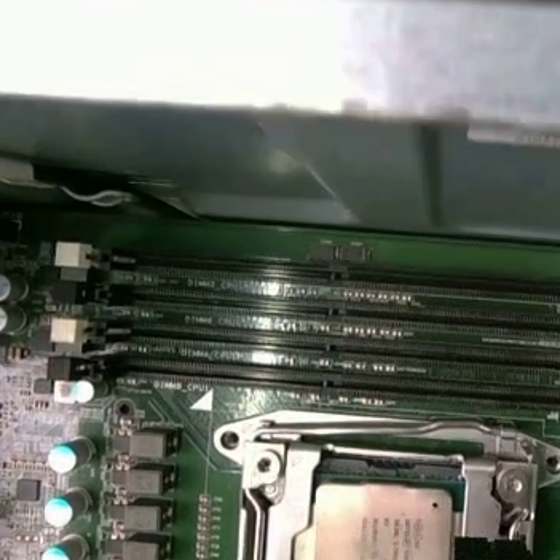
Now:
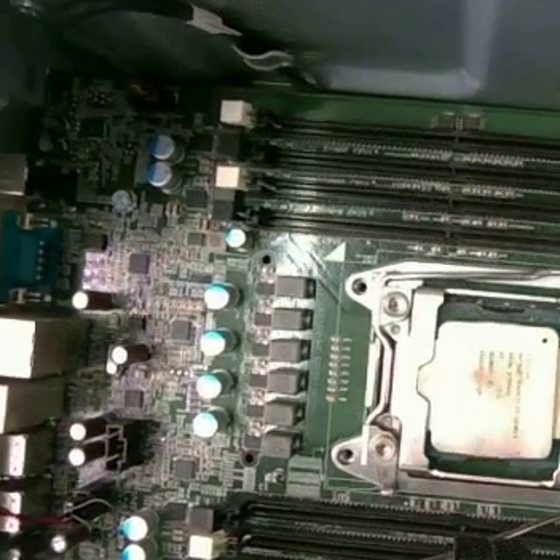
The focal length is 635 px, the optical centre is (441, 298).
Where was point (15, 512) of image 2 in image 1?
out of view
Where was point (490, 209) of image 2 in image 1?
[376, 351]
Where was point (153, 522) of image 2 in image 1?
out of view
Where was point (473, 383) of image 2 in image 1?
[354, 554]
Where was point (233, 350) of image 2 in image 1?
[88, 512]
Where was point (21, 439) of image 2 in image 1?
out of view
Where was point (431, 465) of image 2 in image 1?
out of view
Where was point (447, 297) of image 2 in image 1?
[325, 455]
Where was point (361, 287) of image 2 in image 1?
[232, 440]
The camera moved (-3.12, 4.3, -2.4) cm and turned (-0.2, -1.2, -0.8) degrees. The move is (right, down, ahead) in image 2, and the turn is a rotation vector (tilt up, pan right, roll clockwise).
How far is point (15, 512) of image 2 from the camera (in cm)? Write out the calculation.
In image 1: out of view, so can't triangulate
Estimated depth ~ 19.6 cm
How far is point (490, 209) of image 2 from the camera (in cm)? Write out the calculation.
In image 1: (376, 351)
Lens distortion: small
With the camera's turn undone = (376, 351) rotated by (0.2, 1.2, 0.8) degrees = (389, 348)
Shift in y = 348 - 209 = 139 px
Pixels from centre = 348 - 298 = 50 px
Depth = (focal length * move down - pixels from centre * move ahead) / shift = (635 * 4.3 - 50 * (-2.4)) / 139 = (2730.5 - (-120)) / 139 = 2850.5 / 139 = 20.5 cm
